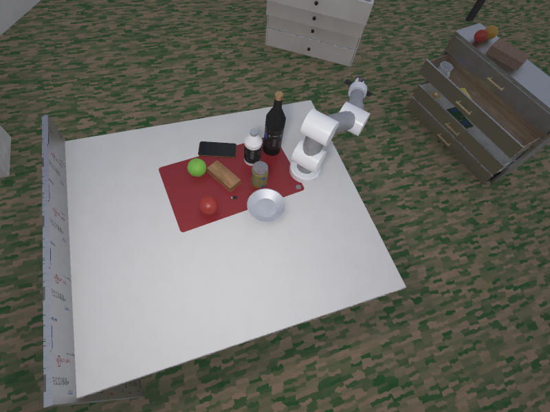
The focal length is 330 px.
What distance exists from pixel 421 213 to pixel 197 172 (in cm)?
158.4

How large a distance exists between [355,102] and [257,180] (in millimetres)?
494

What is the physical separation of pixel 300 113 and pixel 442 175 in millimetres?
1387

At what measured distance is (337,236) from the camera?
123.7cm

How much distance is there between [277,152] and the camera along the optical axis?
138.1 cm

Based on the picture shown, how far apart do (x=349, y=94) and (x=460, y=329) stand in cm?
145.0

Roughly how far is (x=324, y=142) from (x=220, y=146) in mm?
463

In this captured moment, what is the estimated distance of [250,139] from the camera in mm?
1237

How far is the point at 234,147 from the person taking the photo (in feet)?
4.53

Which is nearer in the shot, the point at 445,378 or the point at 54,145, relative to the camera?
the point at 54,145

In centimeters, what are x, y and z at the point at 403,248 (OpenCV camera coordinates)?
(80.5, 26.4, 205.0)

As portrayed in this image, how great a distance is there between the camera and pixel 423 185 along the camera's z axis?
7.550ft

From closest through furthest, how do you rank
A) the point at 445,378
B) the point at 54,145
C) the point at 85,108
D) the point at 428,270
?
the point at 54,145 → the point at 445,378 → the point at 428,270 → the point at 85,108

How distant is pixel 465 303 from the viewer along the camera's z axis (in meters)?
1.92

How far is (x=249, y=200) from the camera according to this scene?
4.104ft

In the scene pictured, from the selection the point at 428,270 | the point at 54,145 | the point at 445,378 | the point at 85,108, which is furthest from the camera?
the point at 85,108

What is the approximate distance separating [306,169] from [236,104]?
4.686 feet

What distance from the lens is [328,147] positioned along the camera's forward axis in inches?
56.84

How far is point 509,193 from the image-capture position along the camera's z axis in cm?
234.4

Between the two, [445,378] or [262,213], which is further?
[445,378]

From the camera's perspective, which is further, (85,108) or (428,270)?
(85,108)

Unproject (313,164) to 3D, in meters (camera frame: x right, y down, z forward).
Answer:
(0.143, -0.156, 1.233)

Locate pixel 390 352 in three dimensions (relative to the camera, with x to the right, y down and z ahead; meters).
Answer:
(0.612, 0.780, 1.744)
